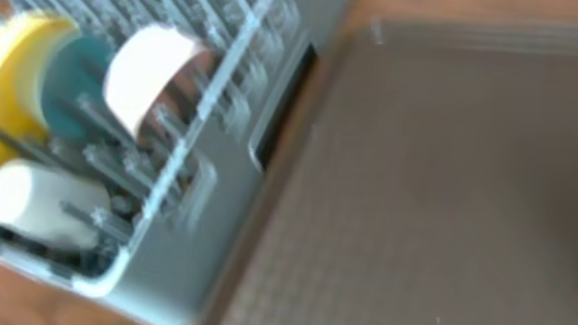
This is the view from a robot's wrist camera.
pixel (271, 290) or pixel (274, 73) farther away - Pixel (274, 73).
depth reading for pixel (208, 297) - 0.44 m.
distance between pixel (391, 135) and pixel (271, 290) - 0.18 m.
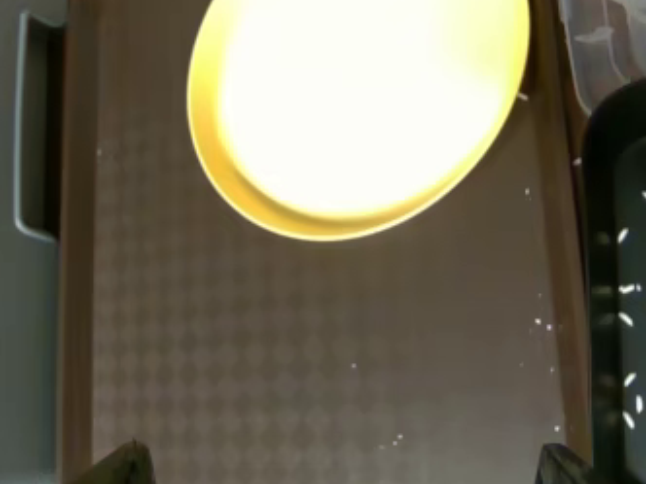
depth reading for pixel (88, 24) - 0.43 m.
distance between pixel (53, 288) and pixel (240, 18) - 0.20 m.
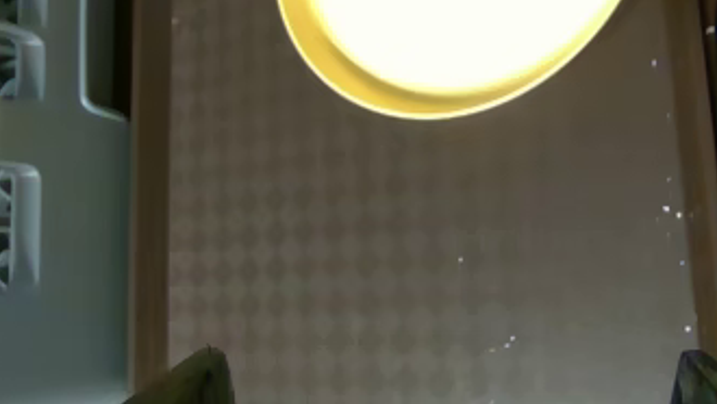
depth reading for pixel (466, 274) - 0.31 m.
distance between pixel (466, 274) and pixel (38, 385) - 0.22 m.
